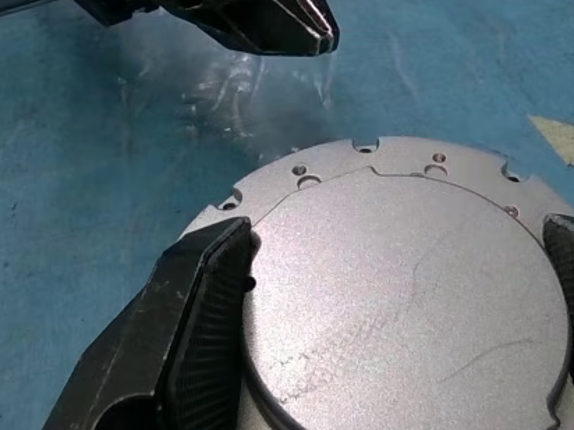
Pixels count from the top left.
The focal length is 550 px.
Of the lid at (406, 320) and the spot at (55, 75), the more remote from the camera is the spot at (55, 75).
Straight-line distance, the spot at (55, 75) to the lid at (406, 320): 18.4cm.
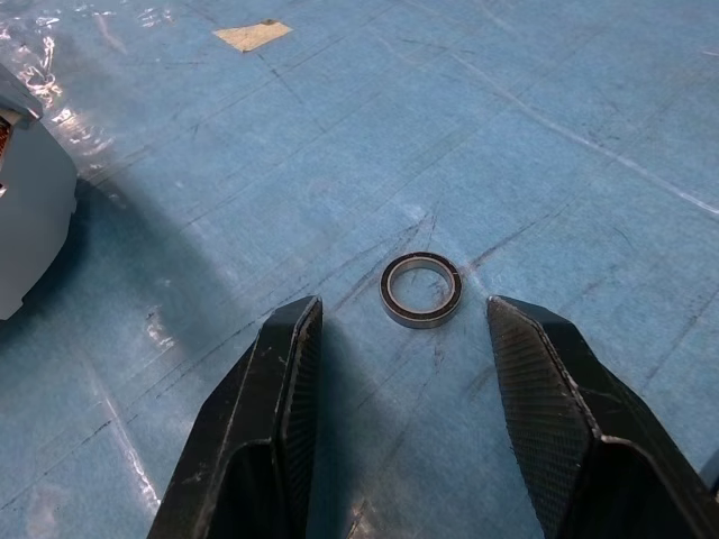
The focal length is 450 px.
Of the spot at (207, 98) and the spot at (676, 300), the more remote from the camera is the spot at (207, 98).
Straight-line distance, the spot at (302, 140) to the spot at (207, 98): 4.9cm.
